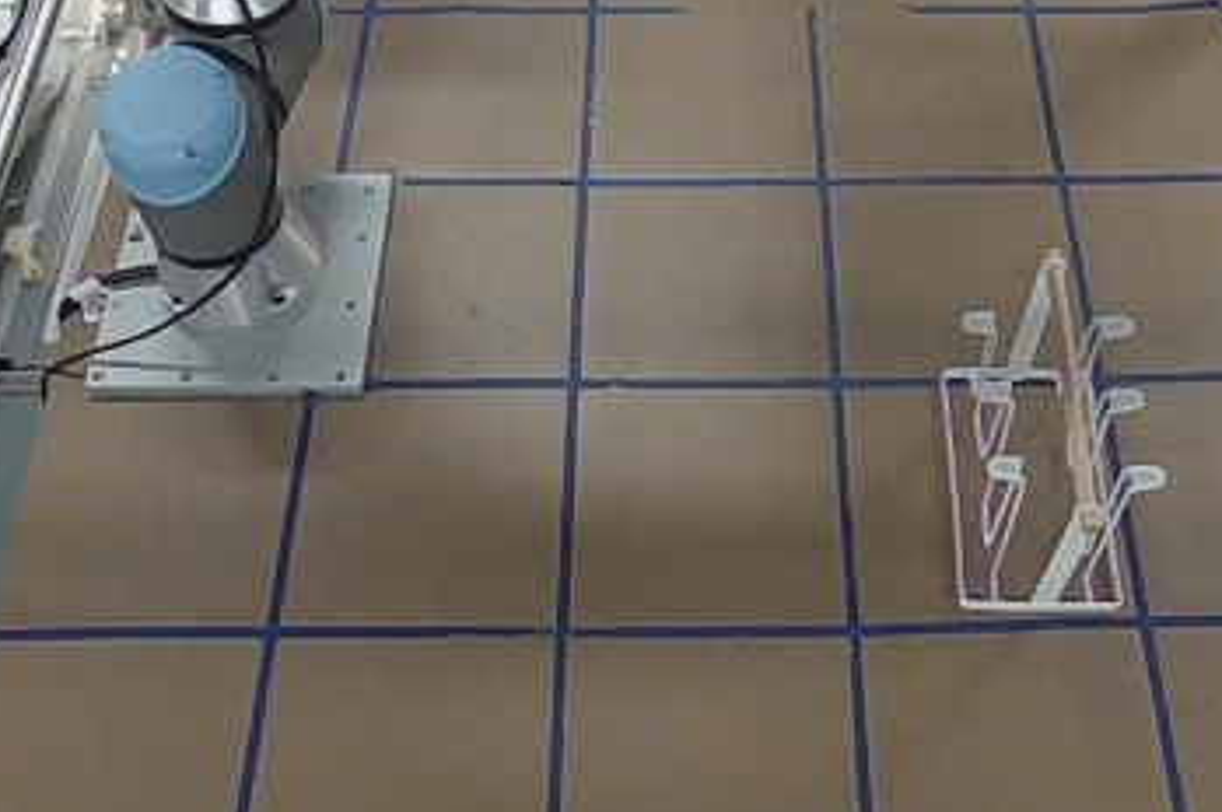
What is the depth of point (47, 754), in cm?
101.6
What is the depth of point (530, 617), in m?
1.070
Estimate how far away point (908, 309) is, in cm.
122.2
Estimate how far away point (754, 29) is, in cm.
140.4
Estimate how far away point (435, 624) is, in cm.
106.6
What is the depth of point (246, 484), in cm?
113.1
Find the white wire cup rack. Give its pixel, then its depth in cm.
(1038, 498), 111.7 cm
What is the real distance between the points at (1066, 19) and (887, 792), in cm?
87.7
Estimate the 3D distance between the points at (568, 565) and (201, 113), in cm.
46.8
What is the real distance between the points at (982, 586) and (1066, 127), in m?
0.533
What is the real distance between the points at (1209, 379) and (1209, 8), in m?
0.478
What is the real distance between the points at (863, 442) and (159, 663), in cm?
62.0
